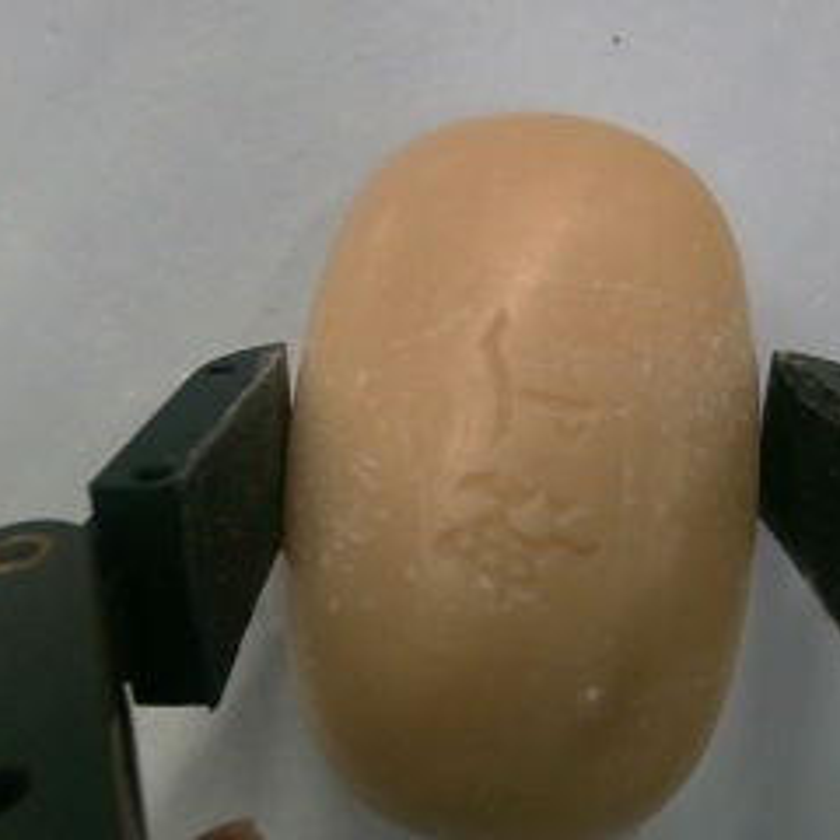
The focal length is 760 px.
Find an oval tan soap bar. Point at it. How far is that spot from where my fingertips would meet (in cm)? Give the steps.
Where the fingertips would meet: at (513, 387), depth ~ 10.8 cm
Oval tan soap bar: at (523, 446), depth ~ 8.0 cm
Ahead = object depth - fingertip depth = 8.0 - 10.8 = -2.8 cm
Right of the fingertips ~ 0.0 cm
Down from the fingertips ~ 0.7 cm
Distance = sqrt(ahead**2 + right**2 + down**2) = sqrt((-2.8)**2 + 0.0**2 + 0.7**2) = 2.9 cm
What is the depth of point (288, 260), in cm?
11.7
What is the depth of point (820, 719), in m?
0.110
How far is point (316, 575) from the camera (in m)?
0.086
